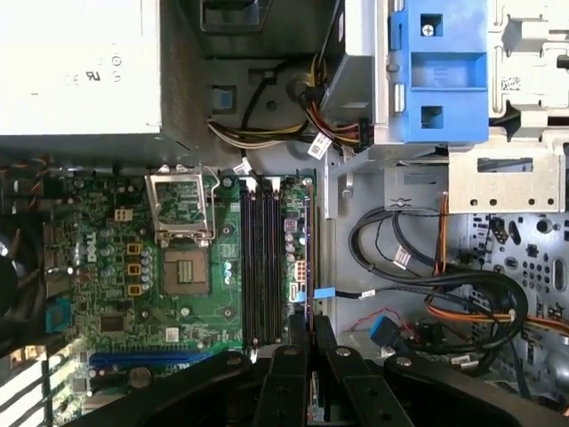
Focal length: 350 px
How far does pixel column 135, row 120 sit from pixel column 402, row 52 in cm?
approximately 13.5 cm
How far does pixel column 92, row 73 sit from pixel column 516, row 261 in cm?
approximately 31.2 cm
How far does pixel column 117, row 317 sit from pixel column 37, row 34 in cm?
approximately 23.2 cm
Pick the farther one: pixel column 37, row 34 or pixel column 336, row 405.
pixel column 37, row 34
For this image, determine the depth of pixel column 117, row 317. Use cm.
approximately 31.4 cm
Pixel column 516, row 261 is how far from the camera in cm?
approximately 27.3 cm
